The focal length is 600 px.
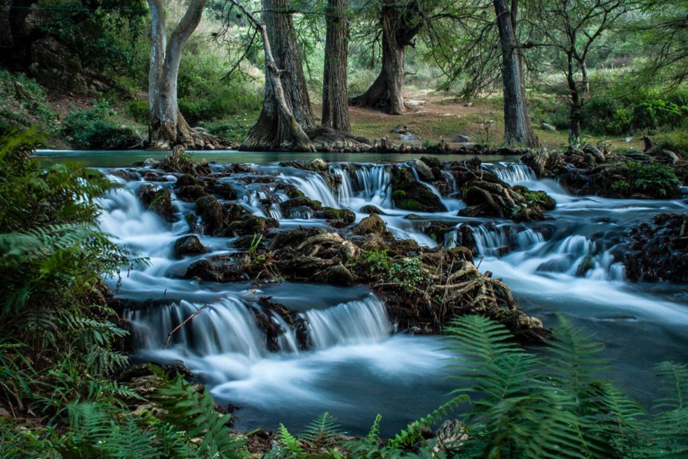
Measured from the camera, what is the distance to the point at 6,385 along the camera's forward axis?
3088mm

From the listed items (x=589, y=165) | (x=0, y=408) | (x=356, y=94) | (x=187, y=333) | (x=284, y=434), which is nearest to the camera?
(x=284, y=434)

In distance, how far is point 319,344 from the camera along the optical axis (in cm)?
552

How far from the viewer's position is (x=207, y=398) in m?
1.47

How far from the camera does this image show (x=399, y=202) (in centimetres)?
1162

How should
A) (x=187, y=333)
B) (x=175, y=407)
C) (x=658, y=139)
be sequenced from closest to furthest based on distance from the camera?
1. (x=175, y=407)
2. (x=187, y=333)
3. (x=658, y=139)

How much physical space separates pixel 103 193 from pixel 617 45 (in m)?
45.1

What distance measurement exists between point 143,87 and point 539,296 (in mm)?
28739

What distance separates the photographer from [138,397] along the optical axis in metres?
3.31

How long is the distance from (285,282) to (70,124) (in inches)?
739

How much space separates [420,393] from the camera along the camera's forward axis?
4.74 meters

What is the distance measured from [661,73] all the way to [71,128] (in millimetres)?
20759

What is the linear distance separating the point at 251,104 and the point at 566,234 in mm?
24550

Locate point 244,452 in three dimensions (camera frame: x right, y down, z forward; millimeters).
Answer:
(-339, 756, 2047)

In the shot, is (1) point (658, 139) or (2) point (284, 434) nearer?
(2) point (284, 434)

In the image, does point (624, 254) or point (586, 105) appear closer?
point (624, 254)

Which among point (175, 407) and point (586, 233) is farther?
point (586, 233)

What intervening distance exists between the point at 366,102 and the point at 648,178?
22.0m

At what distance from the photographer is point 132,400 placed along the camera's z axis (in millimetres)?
3723

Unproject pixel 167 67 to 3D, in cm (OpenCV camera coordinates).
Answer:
(-584, -534, 1994)

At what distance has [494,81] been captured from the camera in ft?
72.5

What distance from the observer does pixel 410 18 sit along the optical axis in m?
27.4

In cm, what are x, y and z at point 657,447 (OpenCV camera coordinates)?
(69, 48, 133)
